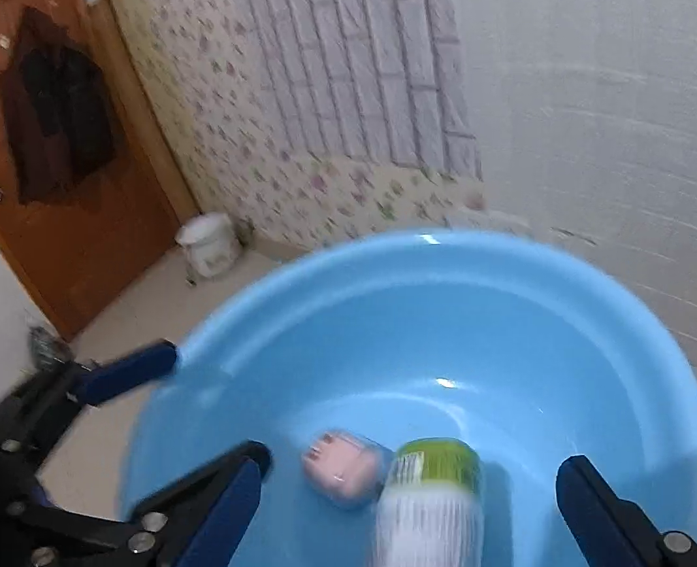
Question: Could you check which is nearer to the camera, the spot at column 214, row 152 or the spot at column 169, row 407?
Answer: spot at column 169, row 407

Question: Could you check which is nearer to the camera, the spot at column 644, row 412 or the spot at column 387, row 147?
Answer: spot at column 644, row 412

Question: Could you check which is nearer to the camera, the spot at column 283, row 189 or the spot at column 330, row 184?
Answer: spot at column 330, row 184

